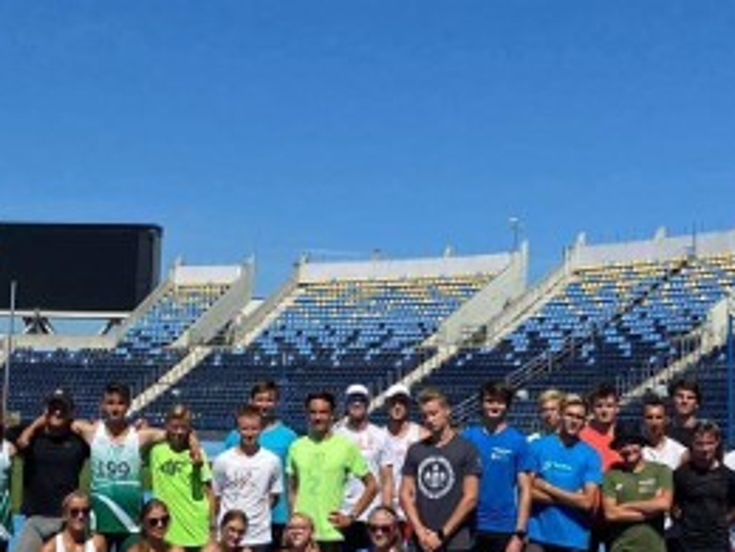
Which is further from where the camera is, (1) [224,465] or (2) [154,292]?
(2) [154,292]

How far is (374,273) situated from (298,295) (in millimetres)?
3226

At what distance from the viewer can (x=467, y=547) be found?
26.5 feet

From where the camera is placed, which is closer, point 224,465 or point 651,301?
point 224,465

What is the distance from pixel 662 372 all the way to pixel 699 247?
9534 mm

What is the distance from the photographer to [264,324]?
49.8 meters

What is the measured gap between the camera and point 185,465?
27.3 feet

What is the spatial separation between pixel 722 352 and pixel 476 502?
88.5ft

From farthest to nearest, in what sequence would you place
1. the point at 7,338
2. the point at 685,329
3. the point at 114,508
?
the point at 7,338 → the point at 685,329 → the point at 114,508

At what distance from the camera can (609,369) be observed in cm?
3596

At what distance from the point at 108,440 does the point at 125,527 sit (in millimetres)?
577

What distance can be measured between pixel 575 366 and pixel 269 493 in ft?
97.7

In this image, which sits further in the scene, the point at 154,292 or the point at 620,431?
the point at 154,292

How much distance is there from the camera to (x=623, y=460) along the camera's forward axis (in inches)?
314

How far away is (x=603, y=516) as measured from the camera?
7.92 m

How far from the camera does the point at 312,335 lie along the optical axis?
155 feet

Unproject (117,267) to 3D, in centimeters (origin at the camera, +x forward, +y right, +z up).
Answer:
(4724, -933, 31)

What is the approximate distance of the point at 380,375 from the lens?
42166mm

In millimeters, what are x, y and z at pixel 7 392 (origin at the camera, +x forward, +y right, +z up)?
(43104, -12260, -3947)

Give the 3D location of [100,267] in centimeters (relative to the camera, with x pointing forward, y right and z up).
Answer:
(4724, -996, 31)

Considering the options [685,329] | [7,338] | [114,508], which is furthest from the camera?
[7,338]

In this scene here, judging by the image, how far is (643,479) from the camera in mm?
7899

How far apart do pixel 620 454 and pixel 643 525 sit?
47 centimetres
